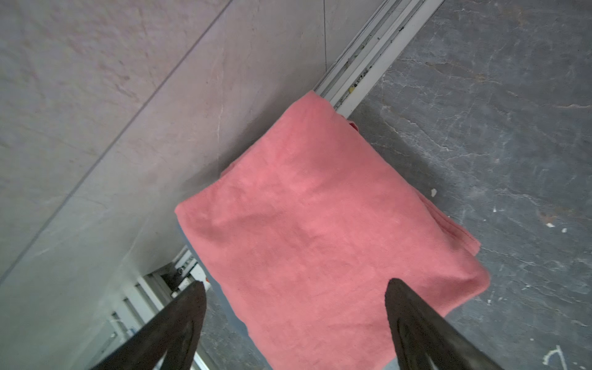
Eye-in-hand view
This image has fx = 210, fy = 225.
Point (x=98, y=133) sits 13.4 cm from the camera.
As the crow flies, point (x=54, y=327) to point (x=122, y=319) is 10.6 cm.
The z-distance from the camera to point (x=54, y=327) is 23.8 cm.
Measured from the camera, point (x=122, y=319) is 33.1 cm away.
Weighing point (x=413, y=201) against point (x=51, y=325) for camera distance, the nearer is point (x=413, y=201).
The distance from the camera to point (x=288, y=176) is 22.5 cm.
In camera coordinates, point (x=330, y=228) has a depth of 20.6 cm.
